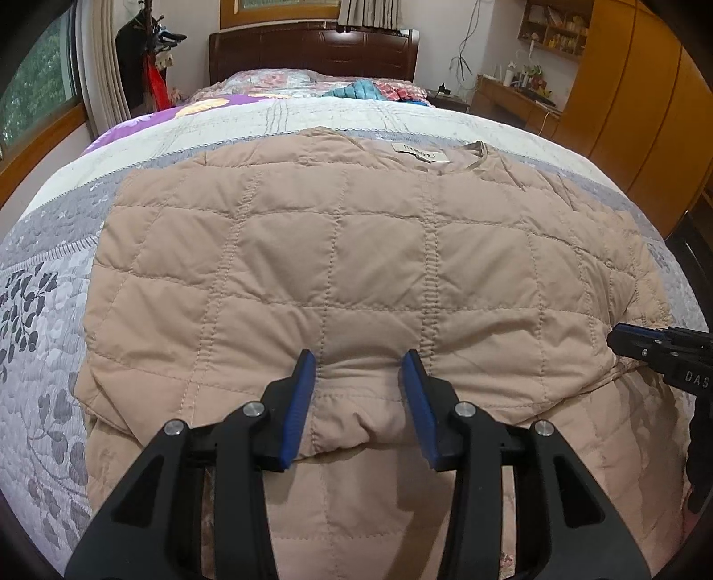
Estimate depth: the surface at (366,472). I need it in centimeters. -> 9.3 centimeters.
distance camera the beige quilted jacket at (357,250)
I need it in centimeters. -> 13.5 centimeters.
